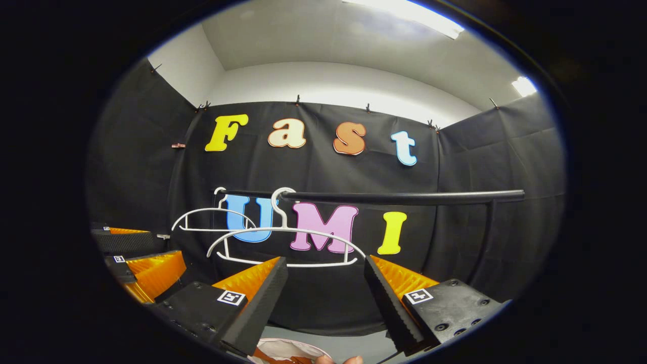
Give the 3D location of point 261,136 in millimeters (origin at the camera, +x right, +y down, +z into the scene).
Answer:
(-412, -364, 940)

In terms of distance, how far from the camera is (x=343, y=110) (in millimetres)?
1095

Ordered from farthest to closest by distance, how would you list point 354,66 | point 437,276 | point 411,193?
point 354,66 > point 437,276 > point 411,193

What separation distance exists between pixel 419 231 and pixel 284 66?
7.388 ft

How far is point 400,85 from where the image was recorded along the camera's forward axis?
1.502 metres

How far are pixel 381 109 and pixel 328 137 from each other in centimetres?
71.9

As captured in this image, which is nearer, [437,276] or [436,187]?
[437,276]

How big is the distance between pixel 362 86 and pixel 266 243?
6.055 feet

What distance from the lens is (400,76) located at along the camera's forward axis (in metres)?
1.605

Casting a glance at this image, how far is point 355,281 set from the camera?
764mm

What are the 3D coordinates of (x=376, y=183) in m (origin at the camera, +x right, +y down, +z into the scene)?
(0.317, -0.016, 0.963)

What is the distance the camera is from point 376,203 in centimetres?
22.9

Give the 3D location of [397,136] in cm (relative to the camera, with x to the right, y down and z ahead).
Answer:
(55.8, -43.4, 110.1)

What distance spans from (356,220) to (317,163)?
426 millimetres

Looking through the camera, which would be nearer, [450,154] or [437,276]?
[437,276]

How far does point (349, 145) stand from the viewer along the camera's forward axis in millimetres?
1009

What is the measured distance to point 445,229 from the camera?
819 millimetres

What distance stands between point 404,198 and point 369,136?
97.4cm

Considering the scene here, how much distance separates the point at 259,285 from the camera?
0.287 ft

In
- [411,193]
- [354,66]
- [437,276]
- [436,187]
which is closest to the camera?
[411,193]

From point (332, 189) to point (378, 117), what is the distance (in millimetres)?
794

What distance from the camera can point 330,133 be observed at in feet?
3.359
